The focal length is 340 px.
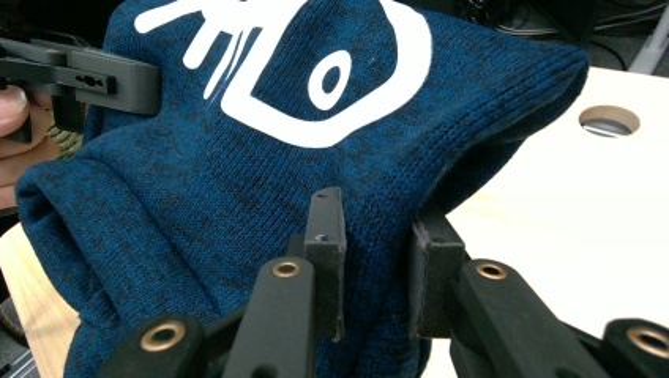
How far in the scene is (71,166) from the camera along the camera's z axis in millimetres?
159

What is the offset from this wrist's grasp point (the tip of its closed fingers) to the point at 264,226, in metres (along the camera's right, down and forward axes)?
(-0.032, 0.006, 0.004)

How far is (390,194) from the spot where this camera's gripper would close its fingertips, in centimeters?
3.3

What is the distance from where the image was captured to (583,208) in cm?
28.7

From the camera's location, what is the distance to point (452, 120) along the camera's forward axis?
7.9 centimetres

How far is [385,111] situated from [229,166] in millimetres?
64

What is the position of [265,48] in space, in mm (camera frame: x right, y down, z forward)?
(-27, -56, 135)

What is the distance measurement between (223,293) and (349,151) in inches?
2.50

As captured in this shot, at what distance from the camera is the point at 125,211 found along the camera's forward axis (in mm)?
138

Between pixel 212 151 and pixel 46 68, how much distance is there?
0.091 meters

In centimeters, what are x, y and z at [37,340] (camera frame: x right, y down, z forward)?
(-30.1, 15.5, 34.6)

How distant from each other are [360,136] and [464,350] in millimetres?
59

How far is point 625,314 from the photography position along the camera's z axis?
0.763 feet

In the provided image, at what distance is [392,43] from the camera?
102 millimetres

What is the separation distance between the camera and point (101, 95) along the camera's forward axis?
0.537ft

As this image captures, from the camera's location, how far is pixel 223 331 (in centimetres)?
6.3

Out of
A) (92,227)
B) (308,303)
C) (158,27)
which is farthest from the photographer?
(158,27)

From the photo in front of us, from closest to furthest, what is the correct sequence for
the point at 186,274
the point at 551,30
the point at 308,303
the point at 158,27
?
the point at 308,303, the point at 186,274, the point at 158,27, the point at 551,30

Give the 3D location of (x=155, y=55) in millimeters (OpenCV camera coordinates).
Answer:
(-90, -68, 173)

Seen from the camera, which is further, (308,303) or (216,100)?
(216,100)

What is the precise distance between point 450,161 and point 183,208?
0.326 ft

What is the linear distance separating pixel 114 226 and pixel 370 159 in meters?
0.110

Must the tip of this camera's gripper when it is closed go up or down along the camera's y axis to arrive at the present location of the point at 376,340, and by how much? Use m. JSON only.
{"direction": "down", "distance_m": 0.032}

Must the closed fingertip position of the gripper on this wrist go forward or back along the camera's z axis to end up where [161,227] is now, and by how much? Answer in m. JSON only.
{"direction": "forward", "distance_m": 0.021}

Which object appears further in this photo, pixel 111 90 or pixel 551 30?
pixel 551 30

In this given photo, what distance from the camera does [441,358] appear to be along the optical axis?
0.798 ft

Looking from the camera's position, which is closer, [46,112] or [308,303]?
[308,303]
